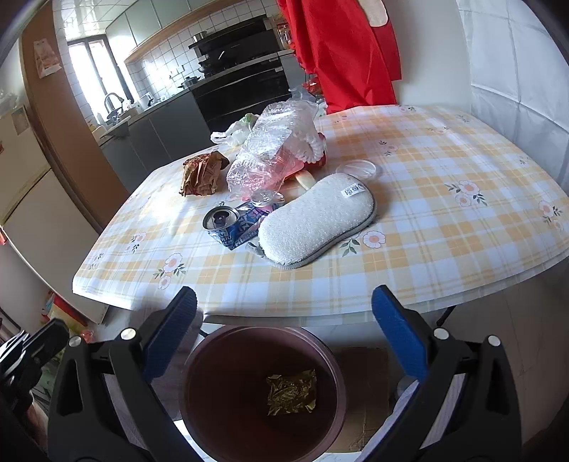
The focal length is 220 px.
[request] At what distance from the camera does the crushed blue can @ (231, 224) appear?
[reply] 11.7in.
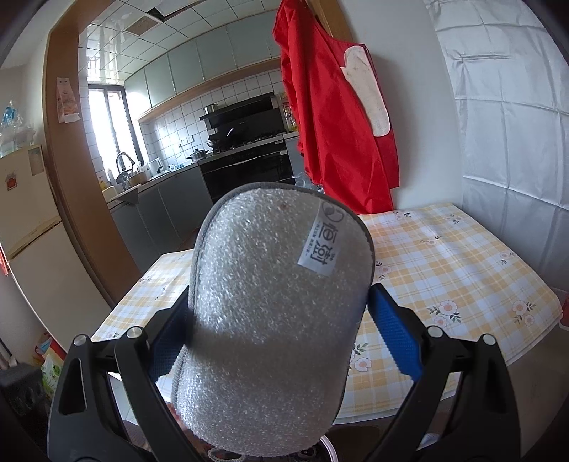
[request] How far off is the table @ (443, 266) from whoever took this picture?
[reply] 15.6in.
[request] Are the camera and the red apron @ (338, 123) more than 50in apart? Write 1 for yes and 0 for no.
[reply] 0
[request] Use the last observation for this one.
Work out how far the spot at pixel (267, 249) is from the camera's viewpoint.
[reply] 3.6in.
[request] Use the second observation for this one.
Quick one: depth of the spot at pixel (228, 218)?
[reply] 3.8in.
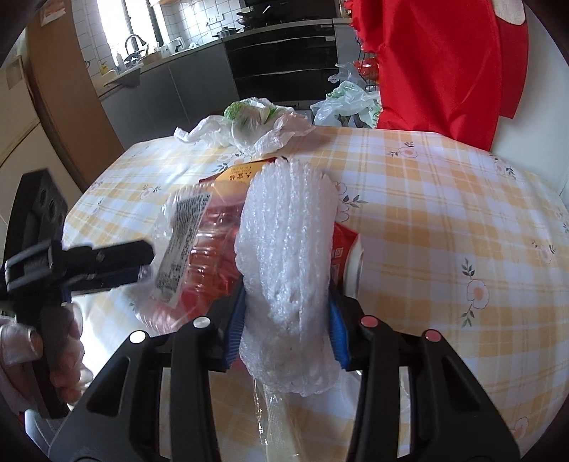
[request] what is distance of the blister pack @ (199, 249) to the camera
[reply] 5.2in.
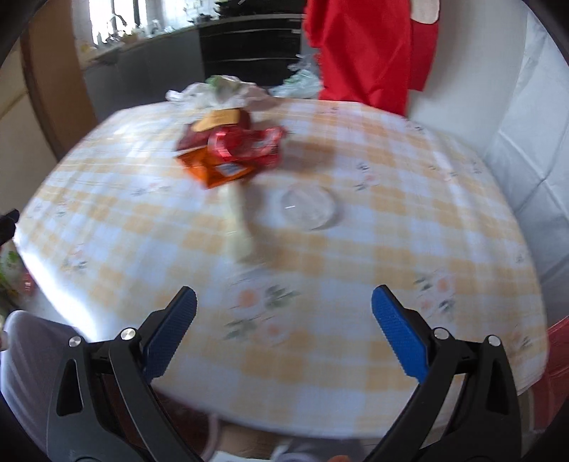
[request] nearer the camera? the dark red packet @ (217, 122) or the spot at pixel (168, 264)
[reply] The spot at pixel (168, 264).
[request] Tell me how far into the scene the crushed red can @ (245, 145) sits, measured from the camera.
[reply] 10.9in.
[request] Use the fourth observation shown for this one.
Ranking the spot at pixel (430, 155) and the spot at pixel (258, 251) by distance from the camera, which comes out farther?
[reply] The spot at pixel (430, 155).
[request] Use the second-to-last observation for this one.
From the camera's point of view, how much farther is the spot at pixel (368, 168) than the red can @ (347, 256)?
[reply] 5.3in.
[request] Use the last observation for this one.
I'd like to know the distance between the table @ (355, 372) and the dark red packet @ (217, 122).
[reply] 15.6in.
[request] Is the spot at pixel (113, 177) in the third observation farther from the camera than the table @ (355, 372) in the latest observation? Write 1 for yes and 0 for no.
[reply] 1
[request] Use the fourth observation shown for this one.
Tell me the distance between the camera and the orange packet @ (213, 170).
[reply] 11.2in.
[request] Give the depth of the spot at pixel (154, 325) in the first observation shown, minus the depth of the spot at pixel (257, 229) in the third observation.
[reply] -1.2in.
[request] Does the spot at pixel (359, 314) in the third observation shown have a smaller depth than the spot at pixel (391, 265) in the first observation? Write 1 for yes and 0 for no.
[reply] 1
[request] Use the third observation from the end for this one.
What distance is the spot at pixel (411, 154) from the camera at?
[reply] 23.7in.
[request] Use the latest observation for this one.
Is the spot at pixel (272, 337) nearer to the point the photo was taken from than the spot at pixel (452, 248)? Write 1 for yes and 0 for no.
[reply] 1
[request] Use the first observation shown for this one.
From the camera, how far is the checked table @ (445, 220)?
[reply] 8.8in.
